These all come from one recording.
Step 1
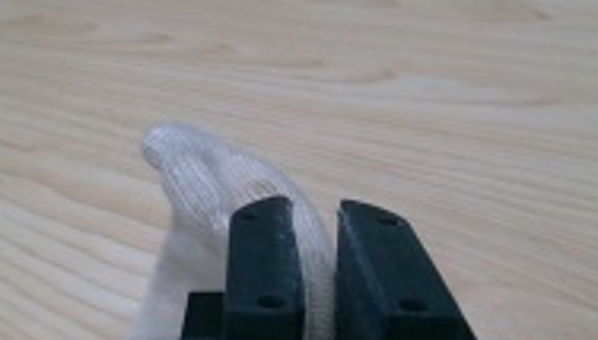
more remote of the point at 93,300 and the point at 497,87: the point at 497,87
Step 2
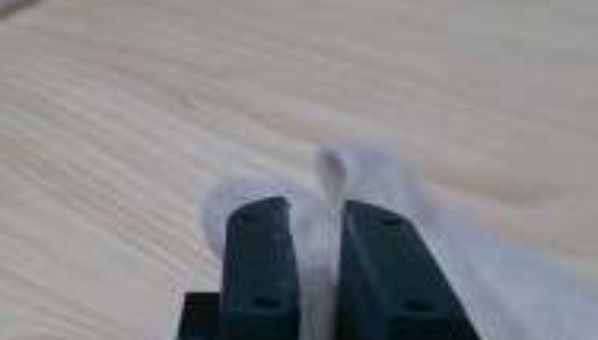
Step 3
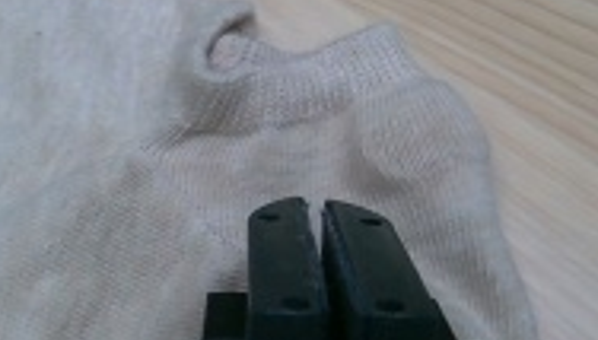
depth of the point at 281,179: 4.4 in
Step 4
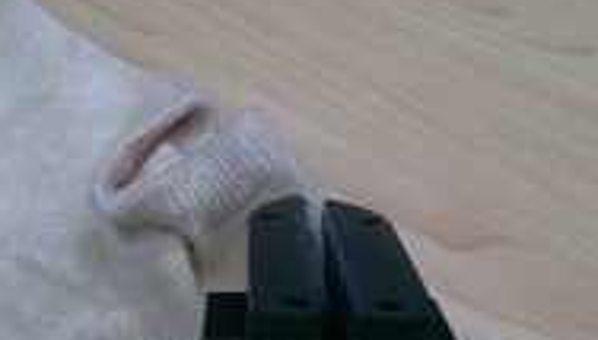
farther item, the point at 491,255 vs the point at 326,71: the point at 326,71
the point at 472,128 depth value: 8.6 in
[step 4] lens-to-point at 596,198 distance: 7.9 in
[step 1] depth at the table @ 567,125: 10.0 in
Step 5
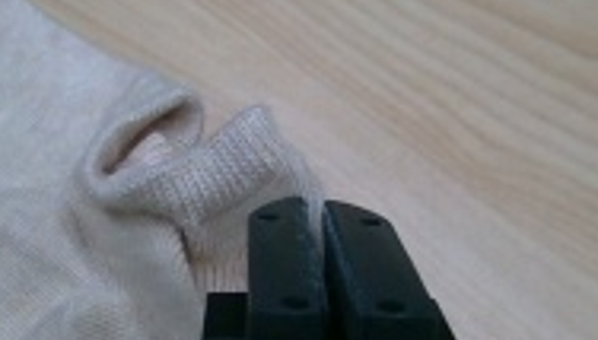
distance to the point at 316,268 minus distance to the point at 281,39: -5.3 in
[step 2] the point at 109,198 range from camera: 9.2 in
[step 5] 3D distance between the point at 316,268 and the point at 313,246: 0.3 in
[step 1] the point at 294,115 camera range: 11.0 in
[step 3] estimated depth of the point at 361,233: 3.6 in
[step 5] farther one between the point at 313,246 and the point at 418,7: the point at 418,7
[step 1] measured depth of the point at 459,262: 8.3 in
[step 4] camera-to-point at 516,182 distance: 8.0 in
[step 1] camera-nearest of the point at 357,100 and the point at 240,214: the point at 240,214
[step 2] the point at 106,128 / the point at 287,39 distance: 3.3 in
